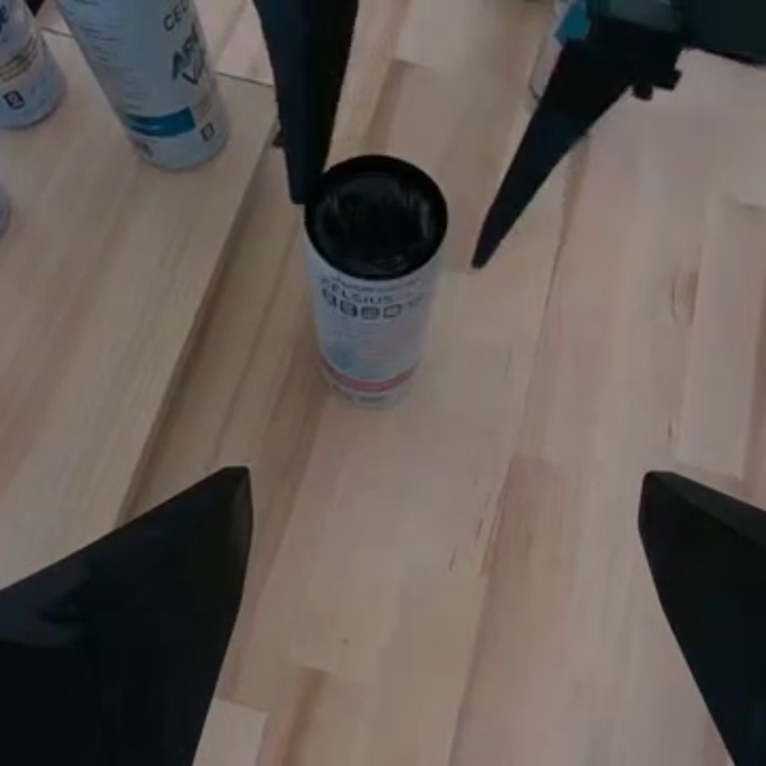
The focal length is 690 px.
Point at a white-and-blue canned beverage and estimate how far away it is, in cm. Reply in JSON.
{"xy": [139, 35], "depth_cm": 29.8}
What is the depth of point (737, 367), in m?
0.42
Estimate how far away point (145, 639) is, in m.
0.07
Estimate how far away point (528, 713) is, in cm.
35.1
